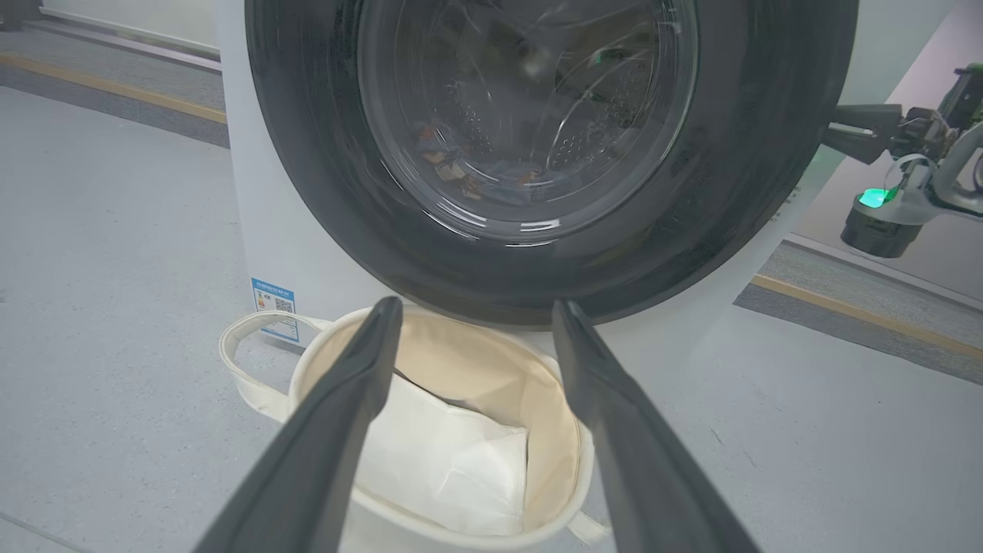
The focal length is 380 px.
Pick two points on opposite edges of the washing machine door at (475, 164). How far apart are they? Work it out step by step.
Real span ≈ 46.2 cm
Opposite edges: (283, 164), (807, 164)
Span in the image = 807 - 283 = 524 px
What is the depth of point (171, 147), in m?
1.119
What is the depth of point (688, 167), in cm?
32.6
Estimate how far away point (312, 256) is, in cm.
48.7
